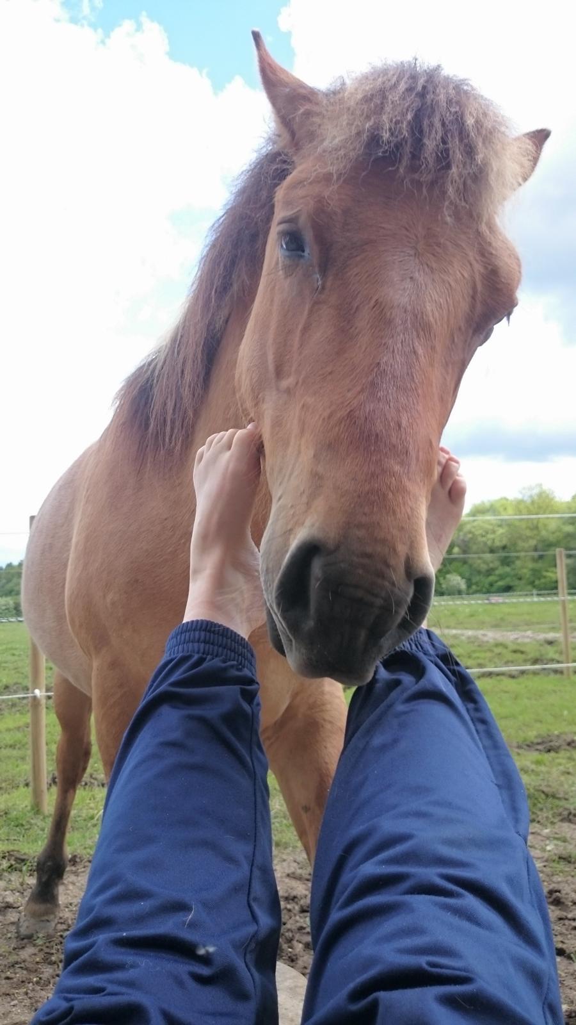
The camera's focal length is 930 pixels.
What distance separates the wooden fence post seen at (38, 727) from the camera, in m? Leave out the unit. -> 3.68
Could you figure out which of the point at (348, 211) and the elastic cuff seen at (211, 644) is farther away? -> point at (348, 211)
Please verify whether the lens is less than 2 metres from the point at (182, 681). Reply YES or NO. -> YES
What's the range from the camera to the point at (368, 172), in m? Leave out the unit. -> 1.28
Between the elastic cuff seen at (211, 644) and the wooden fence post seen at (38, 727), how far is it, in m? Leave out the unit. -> 2.90
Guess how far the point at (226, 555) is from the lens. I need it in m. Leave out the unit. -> 1.18
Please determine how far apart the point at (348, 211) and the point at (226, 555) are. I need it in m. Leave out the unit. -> 0.49
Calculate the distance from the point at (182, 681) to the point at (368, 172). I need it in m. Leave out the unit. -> 0.74
